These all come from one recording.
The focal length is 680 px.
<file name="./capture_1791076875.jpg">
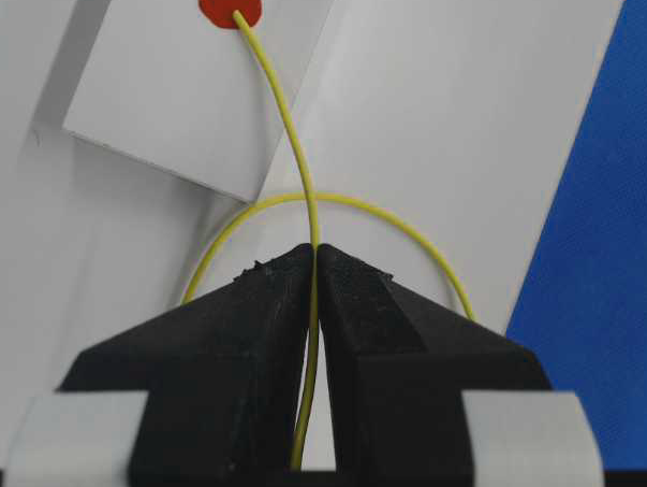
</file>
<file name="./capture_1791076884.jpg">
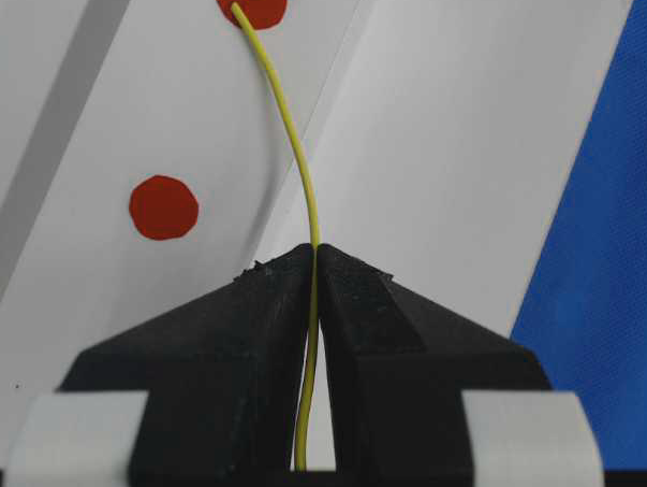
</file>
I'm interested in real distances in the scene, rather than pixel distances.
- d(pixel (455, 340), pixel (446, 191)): 0.13 meters
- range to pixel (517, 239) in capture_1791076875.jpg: 0.22 meters
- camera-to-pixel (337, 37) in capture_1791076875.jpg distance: 0.21 meters
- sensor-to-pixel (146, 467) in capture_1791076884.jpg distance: 0.06 meters
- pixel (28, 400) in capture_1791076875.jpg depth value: 0.19 meters
